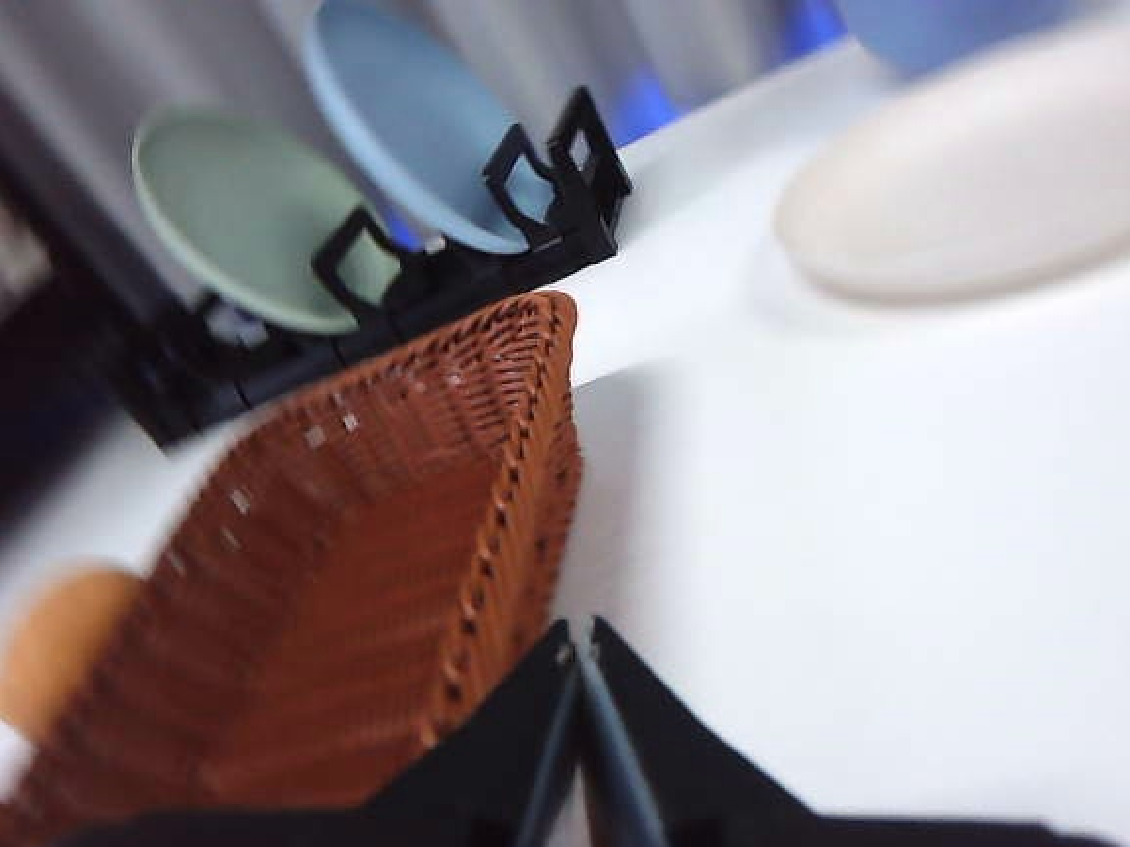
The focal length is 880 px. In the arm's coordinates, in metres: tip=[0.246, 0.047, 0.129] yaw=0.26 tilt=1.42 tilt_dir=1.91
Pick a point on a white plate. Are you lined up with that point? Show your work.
White plate: pixel (999, 166)
Spot straight below the gripper: below the picture
Error right in the picture ≈ 0.166 m
Error up in the picture ≈ 0.314 m
Picture right, in the arm's axes = (cos(yaw), sin(yaw)) = (cos(0.26), sin(0.26)) = (0.966, 0.257)
Picture up, in the arm's axes = (-sin(yaw), cos(yaw)) = (-0.257, 0.966)
Move = error right · picture right + error up · picture up = 0.166 · (0.966, 0.257) + 0.314 · (-0.257, 0.966) = (0.080, 0.346) m
Target = tip + move = (0.246, 0.047) + (0.080, 0.346) = (0.326, 0.393) m
Length of the move = √(0.080² + 0.346²) = 0.355 m
Lined up (within 0.02 m)? 0.355 ≥ 0.02, so no
